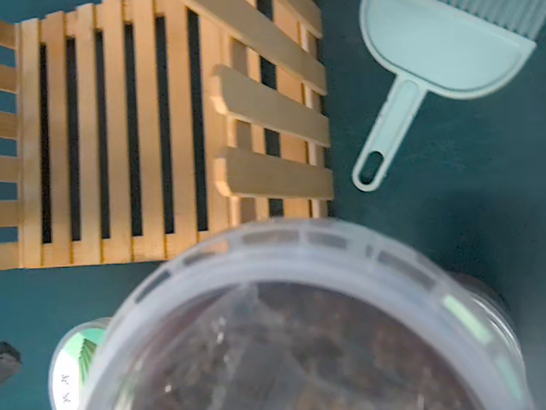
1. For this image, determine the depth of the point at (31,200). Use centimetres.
Roughly 47.6 centimetres from the viewpoint.
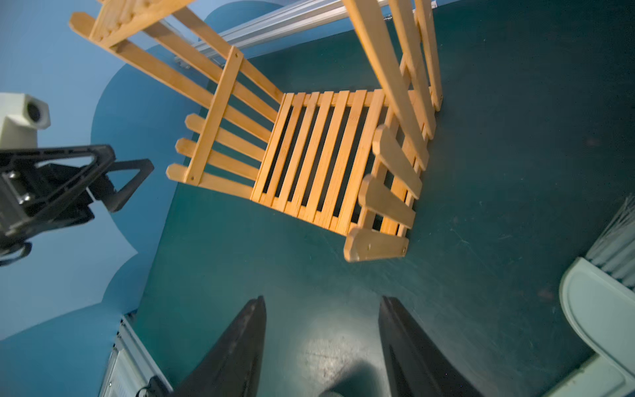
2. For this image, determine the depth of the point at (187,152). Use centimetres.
Roughly 31.9 centimetres from the viewpoint.
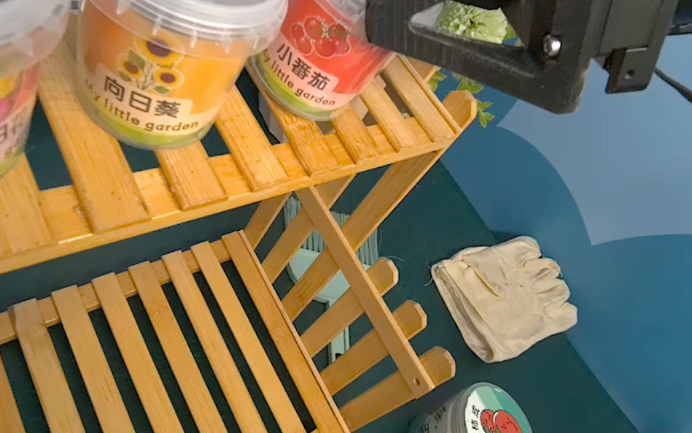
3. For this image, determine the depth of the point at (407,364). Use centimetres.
Roughly 36.7 centimetres from the viewpoint.
